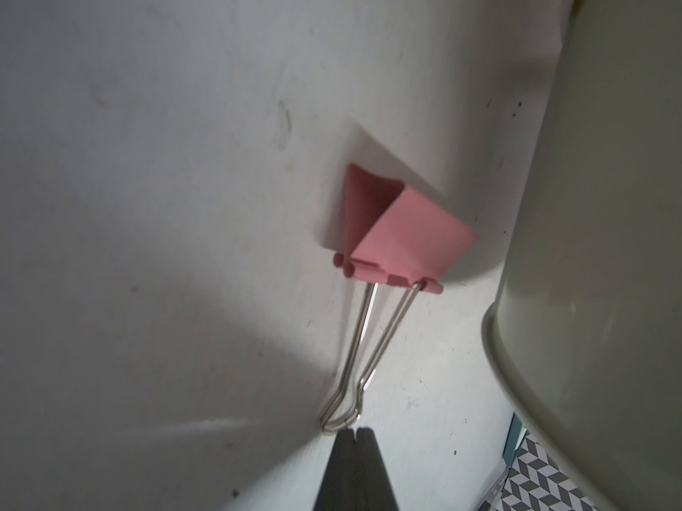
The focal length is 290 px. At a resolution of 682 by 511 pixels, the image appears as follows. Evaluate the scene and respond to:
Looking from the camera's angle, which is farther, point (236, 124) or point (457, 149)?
point (457, 149)

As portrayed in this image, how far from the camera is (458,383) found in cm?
19.6

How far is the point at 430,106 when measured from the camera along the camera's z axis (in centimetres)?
8.8

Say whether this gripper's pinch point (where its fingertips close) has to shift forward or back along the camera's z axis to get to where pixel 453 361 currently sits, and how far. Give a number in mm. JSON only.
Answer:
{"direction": "forward", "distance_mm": 85}

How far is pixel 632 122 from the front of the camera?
0.213 feet

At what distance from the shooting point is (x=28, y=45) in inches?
1.45

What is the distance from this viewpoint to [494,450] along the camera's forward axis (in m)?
0.406

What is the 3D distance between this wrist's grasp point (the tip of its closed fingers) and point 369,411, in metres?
0.033

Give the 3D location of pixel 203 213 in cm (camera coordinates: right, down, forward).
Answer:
(-2.5, -0.7, 5.3)

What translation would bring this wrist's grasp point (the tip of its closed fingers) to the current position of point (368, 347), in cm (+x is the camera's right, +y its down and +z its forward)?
(1.1, -2.3, 1.6)

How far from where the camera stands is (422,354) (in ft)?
0.469

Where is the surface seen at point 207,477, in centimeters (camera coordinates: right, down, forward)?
(-3.5, 5.4, 7.1)

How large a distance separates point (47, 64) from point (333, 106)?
46 millimetres

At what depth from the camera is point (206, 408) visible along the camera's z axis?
66 mm

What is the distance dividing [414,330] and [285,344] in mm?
72

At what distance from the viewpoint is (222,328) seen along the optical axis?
0.063 metres

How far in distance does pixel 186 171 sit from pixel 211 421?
0.055 m

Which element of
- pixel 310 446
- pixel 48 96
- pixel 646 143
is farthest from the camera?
pixel 310 446

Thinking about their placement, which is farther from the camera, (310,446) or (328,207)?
(310,446)

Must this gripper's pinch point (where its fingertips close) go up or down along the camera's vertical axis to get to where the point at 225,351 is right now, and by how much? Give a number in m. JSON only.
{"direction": "up", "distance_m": 0.035}

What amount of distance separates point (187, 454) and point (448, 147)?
0.114m

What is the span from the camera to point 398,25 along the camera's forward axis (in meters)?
0.072

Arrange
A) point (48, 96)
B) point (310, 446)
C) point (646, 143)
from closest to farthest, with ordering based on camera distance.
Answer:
point (48, 96) < point (646, 143) < point (310, 446)

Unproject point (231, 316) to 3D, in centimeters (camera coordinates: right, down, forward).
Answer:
(-2.5, 1.3, 6.4)

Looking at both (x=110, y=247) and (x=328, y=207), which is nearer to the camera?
(x=110, y=247)

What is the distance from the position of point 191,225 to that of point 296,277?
2.8 cm

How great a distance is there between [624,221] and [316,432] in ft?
0.339
